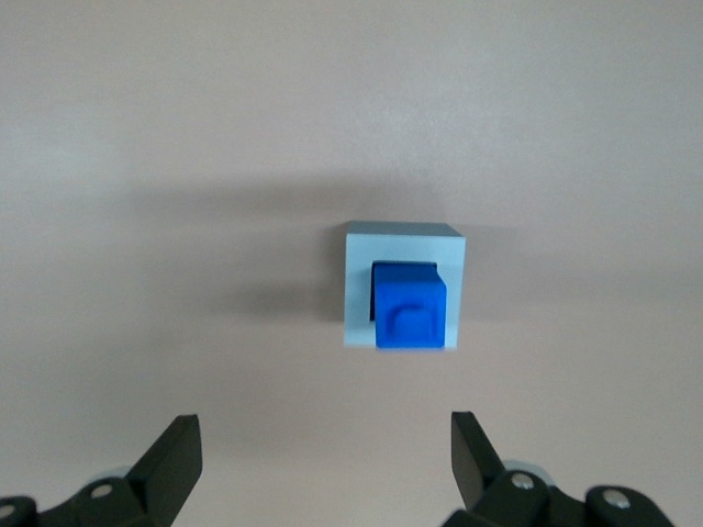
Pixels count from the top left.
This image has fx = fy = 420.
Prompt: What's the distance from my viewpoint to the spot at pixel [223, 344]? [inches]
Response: About 17 inches

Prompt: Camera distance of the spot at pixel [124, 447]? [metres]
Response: About 0.47 metres

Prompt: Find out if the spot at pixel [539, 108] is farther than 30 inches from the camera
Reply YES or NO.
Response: NO

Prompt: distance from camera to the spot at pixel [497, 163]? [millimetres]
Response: About 388 millimetres

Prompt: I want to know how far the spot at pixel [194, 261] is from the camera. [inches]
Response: About 16 inches

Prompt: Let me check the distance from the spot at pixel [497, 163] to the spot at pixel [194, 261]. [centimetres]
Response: About 30 centimetres

